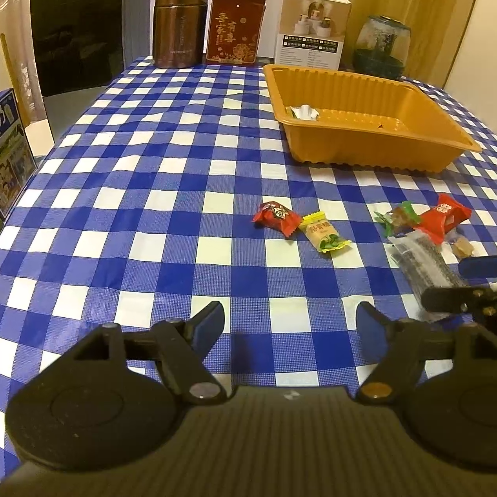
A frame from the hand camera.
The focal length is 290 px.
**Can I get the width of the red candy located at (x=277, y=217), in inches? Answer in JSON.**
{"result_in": 0.9}

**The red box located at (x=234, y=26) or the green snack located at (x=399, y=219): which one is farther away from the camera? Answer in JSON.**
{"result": "red box"}

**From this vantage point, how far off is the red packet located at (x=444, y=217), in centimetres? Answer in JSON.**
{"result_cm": 26.4}

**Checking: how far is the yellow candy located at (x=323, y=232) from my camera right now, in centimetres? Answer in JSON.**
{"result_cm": 25.0}

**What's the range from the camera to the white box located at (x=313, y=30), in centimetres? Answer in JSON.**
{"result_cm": 47.7}

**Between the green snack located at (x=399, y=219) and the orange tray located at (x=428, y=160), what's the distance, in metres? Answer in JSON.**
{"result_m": 0.130}

